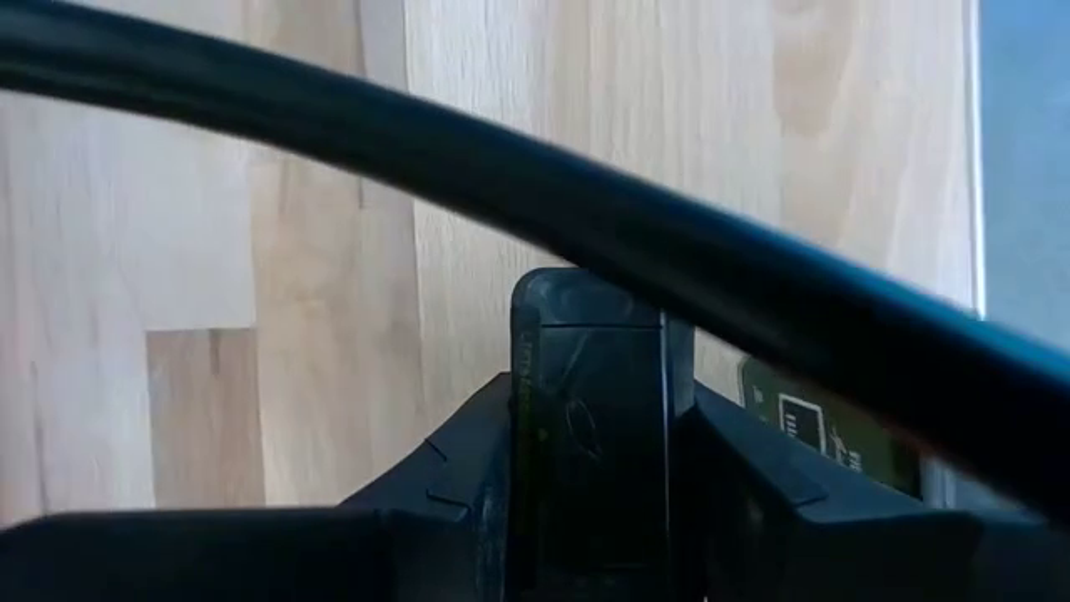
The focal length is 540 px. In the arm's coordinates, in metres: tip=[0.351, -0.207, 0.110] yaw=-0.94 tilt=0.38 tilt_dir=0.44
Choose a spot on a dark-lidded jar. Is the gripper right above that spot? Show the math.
Dark-lidded jar: pixel (589, 417)
Spot straight below the gripper: (598, 395)
Offset right in the image ~ -0.006 m
Offset up in the image ~ 0.001 m
Image right, in the arm's axes = (cos(yaw), sin(yaw)) = (cos(-0.94), sin(-0.94)) = (0.590, -0.808)
Image up, in the arm's axes = (-sin(yaw), cos(yaw)) = (0.808, 0.590)
Move = offset right * image right + offset up * image up = -0.006 * (0.590, -0.808) + 0.001 * (0.808, 0.590) = (-0.003, 0.005) m
New position = tip + move = (0.351, -0.207) + (-0.003, 0.005) = (0.348, -0.202) m
Distance to move = sqrt((-0.003)**2 + 0.005**2) = 0.006 m
Lined up (within 0.02 m)? 0.006 < 0.02, so yes
